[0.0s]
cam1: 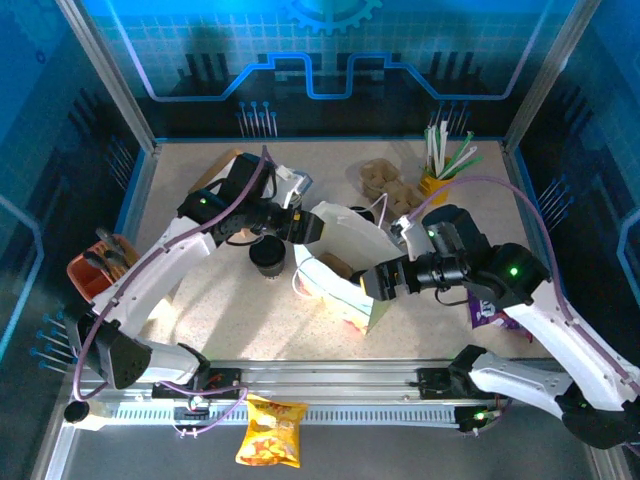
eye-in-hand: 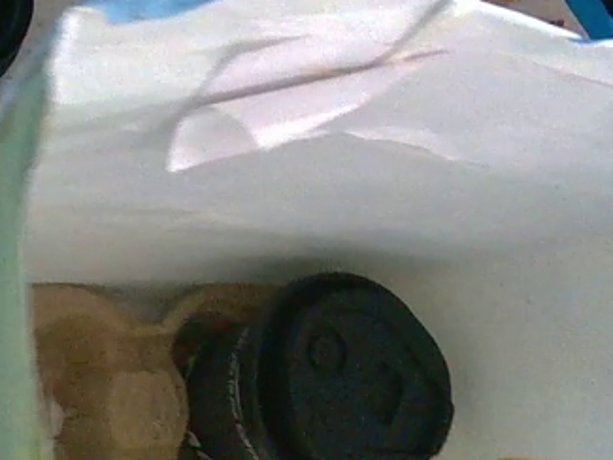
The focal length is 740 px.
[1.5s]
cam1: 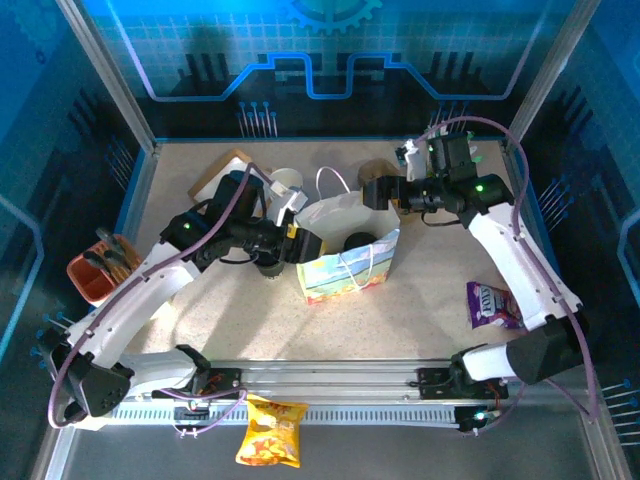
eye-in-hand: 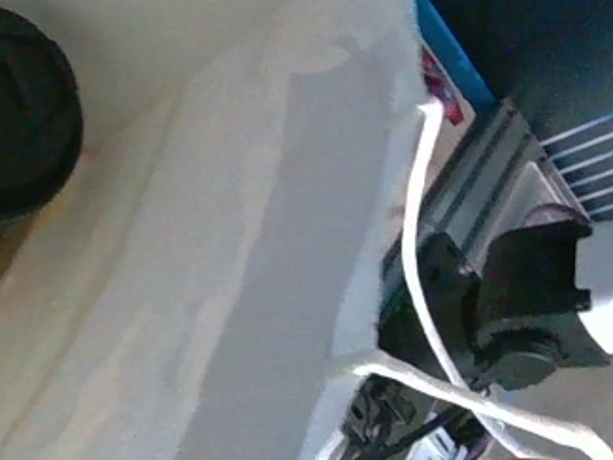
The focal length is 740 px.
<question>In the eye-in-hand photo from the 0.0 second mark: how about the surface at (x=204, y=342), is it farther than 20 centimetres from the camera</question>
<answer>yes</answer>
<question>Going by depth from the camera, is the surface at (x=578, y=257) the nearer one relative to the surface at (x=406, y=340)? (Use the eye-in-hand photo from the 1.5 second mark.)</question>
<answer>yes</answer>
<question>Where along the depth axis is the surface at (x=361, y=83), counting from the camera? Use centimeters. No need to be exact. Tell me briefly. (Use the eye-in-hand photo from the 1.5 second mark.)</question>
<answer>Maybe 19 centimetres.</answer>
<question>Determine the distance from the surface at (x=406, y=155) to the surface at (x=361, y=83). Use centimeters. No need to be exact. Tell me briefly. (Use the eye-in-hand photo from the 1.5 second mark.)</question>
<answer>Around 3 centimetres.</answer>
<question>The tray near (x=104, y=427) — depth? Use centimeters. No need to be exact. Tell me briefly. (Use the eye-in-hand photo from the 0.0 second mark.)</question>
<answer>About 28 centimetres from the camera.</answer>
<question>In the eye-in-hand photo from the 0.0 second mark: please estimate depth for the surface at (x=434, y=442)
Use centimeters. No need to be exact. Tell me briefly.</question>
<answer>Around 29 centimetres.</answer>
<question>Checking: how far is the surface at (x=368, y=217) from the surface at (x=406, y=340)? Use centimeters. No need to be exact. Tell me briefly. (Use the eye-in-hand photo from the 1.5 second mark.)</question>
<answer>Somewhere around 36 centimetres.</answer>
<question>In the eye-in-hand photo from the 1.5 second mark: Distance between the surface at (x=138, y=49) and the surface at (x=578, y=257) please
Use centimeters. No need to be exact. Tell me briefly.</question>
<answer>They're about 29 centimetres apart.</answer>
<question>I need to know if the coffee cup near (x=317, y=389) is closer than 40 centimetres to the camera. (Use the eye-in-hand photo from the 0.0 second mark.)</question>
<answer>yes</answer>
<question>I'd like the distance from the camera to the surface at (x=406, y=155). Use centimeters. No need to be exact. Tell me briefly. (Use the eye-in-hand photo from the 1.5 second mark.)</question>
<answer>It's roughly 17 centimetres from the lens.</answer>
